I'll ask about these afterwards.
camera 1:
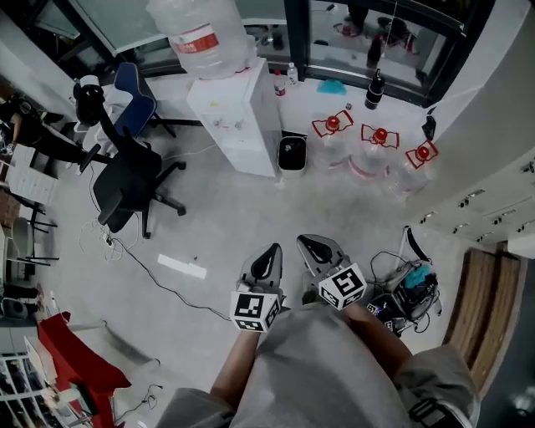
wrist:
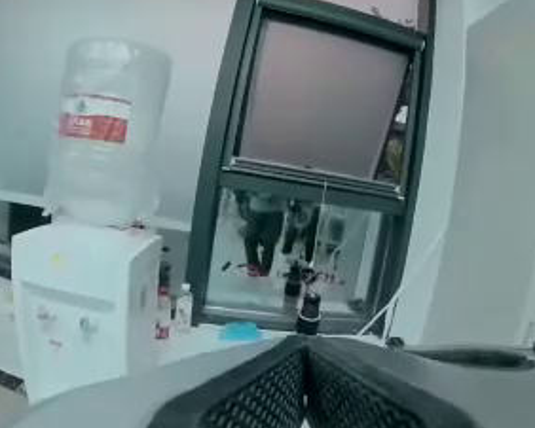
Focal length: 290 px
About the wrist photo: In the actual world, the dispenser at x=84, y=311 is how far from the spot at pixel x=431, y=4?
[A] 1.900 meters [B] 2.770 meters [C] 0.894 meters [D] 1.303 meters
[A]

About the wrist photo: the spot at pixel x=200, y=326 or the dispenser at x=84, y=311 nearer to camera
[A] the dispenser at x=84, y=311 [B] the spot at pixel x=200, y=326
[A]

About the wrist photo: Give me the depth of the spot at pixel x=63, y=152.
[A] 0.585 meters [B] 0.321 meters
[A]

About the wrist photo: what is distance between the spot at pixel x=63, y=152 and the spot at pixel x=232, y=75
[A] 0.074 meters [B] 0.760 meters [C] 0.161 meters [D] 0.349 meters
[B]

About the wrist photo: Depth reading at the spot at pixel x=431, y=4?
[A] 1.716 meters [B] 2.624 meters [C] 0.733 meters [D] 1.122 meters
[D]

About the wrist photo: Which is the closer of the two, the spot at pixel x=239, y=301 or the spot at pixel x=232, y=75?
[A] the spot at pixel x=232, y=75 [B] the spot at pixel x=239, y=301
[A]

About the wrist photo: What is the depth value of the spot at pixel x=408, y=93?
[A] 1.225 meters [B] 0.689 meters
[A]

